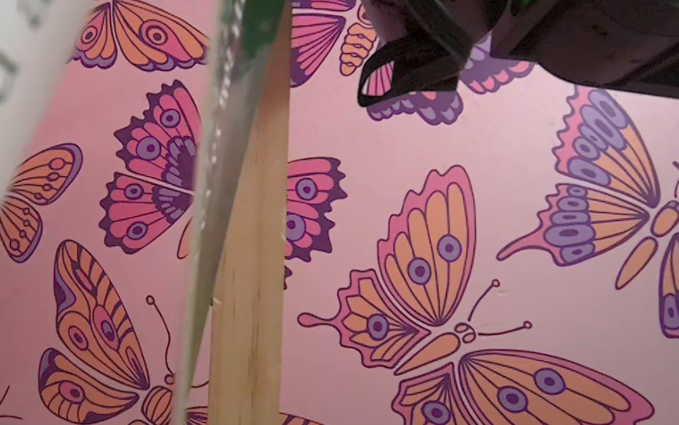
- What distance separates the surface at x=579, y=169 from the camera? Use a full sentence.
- From the look of it, the surface at x=579, y=169 is 542 millimetres from the camera.
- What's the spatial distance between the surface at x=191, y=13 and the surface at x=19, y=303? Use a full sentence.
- The surface at x=19, y=303 lies at a distance from the surface at x=191, y=13 of about 330 millimetres.
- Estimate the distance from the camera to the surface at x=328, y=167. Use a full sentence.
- The range from the camera to the surface at x=328, y=167 is 517 millimetres.
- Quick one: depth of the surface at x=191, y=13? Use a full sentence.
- Seen from the camera, the surface at x=191, y=13 lies at a depth of 519 millimetres.
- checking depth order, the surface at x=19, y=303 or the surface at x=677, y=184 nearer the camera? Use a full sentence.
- Out of the surface at x=19, y=303 and the surface at x=677, y=184, closest to the camera is the surface at x=19, y=303.
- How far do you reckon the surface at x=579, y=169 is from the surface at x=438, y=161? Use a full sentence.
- The Euclidean distance from the surface at x=579, y=169 to the surface at x=438, y=161 measures 113 millimetres.
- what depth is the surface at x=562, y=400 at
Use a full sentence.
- From the viewpoint of this photo, the surface at x=562, y=400 is 514 millimetres away.
